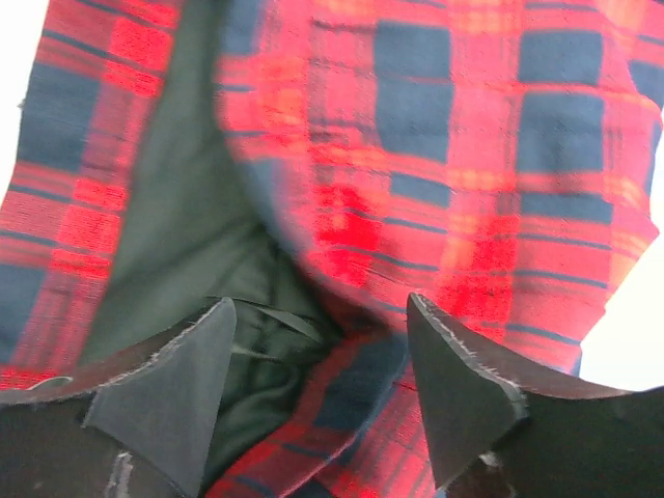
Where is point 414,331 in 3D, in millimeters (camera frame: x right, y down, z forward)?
(27, 27, 138)

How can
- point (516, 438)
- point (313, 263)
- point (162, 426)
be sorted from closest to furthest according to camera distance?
point (516, 438) < point (162, 426) < point (313, 263)

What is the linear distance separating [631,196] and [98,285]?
258 millimetres

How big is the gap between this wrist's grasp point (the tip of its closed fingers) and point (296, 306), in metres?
0.043

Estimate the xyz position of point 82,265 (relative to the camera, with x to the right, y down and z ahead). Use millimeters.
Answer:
(-110, 6, 178)

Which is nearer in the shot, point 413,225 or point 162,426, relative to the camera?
point 162,426

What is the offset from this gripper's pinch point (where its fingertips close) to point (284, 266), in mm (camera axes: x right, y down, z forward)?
(-18, -13, 42)

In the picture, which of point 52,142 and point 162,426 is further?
point 52,142

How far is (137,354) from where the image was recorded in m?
0.092

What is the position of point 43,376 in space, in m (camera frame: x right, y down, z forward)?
(-0.125, 0.053, 0.174)

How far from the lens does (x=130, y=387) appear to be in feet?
0.244

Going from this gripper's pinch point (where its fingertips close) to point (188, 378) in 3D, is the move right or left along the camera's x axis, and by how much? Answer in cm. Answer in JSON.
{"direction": "left", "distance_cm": 3.1}

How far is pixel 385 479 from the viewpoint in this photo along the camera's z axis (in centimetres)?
16.9

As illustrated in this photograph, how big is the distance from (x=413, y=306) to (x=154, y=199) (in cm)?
12.3

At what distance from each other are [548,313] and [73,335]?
214 millimetres

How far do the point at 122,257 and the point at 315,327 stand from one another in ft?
0.301

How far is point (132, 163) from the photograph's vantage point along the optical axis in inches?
7.18

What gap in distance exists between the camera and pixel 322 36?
0.180 meters

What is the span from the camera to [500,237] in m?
0.201

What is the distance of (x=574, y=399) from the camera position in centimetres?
4.7

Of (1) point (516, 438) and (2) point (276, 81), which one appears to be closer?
(1) point (516, 438)

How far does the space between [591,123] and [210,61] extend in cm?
18.7

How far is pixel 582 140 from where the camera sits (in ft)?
0.664

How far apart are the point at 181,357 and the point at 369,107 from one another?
0.456 feet

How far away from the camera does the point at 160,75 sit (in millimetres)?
179

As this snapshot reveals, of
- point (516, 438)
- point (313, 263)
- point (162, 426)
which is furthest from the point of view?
point (313, 263)

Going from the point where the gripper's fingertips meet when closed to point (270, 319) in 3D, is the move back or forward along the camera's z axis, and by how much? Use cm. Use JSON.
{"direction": "forward", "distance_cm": 4.0}
